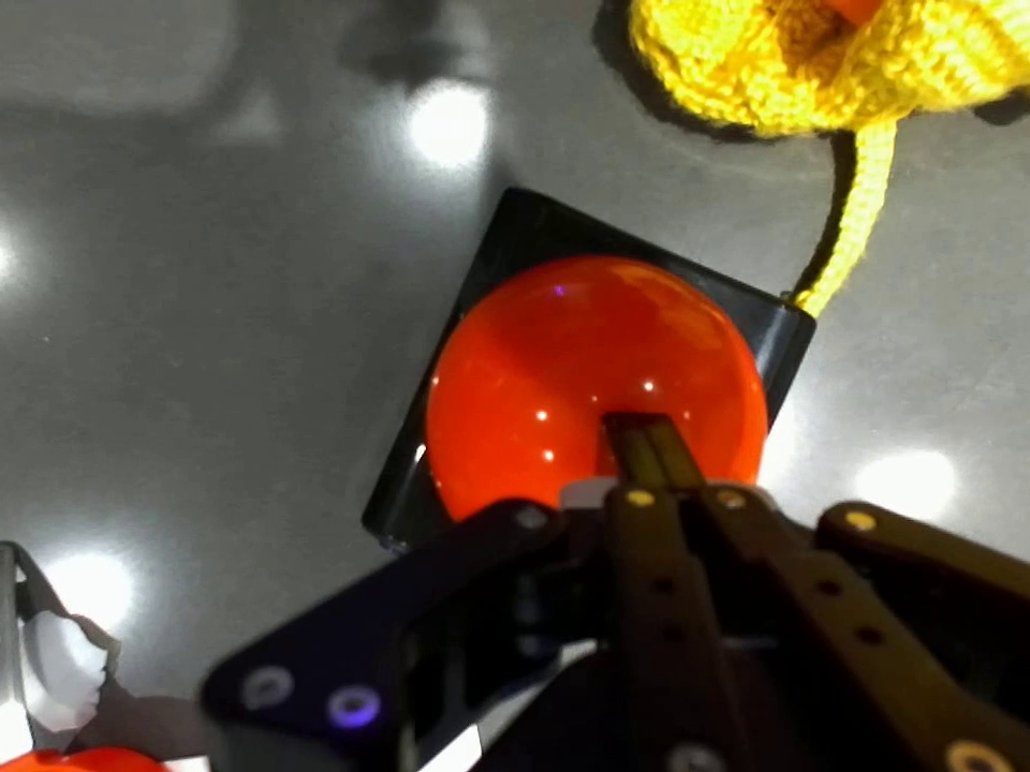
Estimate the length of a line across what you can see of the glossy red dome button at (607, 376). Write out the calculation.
Real size ≈ 8.2 cm
Endpoints: (429, 399), (752, 358)
Apparent size = √((752 - 429)² + (399 - 358)²) = 326 px
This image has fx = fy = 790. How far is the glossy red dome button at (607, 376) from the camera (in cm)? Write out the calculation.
Depth = focal length · real size / apparent size = 790 · 8.2 / 326 = 19.9 cm
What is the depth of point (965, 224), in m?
0.290
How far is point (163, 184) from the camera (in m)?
0.293
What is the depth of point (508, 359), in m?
0.188
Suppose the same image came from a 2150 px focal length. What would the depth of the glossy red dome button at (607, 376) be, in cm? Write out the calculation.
Depth = focal length · real size / apparent size = 2150 · 8.2 / 326 = 54.1 cm
